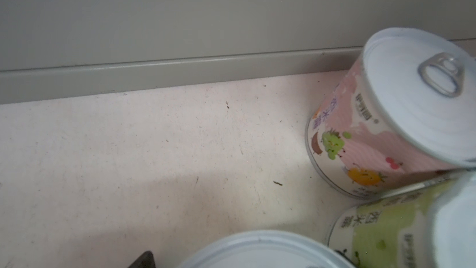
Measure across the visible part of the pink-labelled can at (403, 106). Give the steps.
Actual size ≈ 7.4 cm
Opposite edges: (382, 30), (425, 179)
Apparent size = √((425 − 382)² + (179 − 30)²) = 155 px
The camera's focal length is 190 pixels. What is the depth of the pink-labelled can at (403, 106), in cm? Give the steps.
Distance from the camera = focal length × actual size ÷ apparent size = 190 × 7.4 ÷ 155 = 9.1 cm
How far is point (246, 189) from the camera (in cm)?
12.2
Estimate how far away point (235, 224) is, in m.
0.113
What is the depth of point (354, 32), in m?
0.145
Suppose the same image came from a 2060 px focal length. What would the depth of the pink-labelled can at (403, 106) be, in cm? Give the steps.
Distance from the camera = focal length × actual size ÷ apparent size = 2060 × 7.4 ÷ 155 = 98.3 cm
